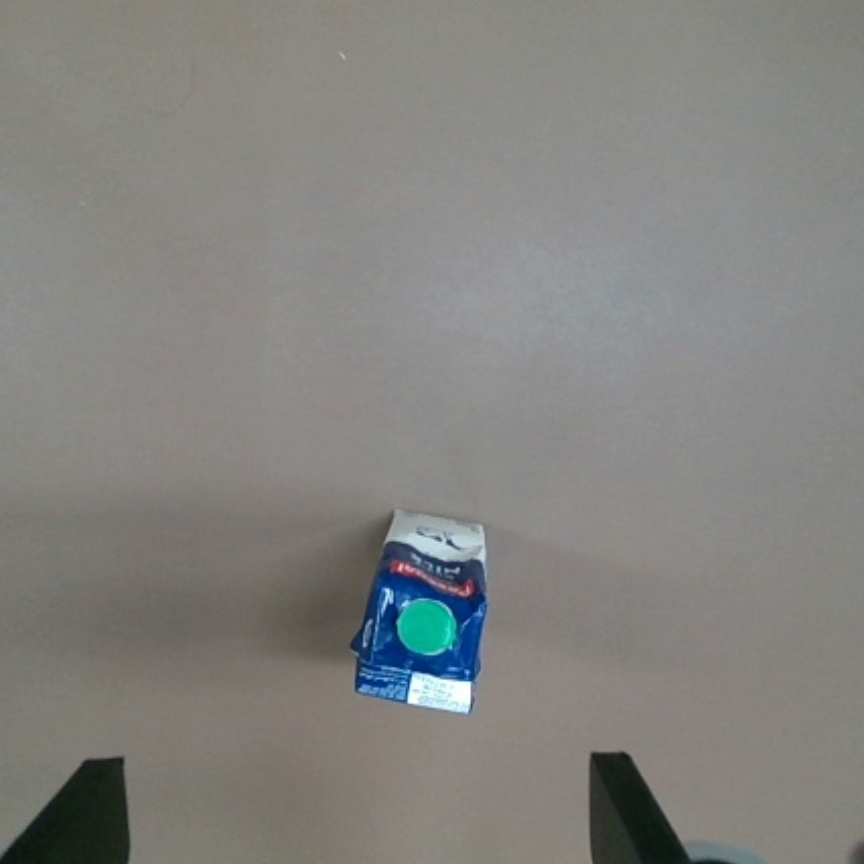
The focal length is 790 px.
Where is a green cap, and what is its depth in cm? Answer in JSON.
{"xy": [426, 621], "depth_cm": 46.5}
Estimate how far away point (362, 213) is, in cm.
62.8
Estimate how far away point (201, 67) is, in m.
0.617
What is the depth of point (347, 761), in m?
0.682
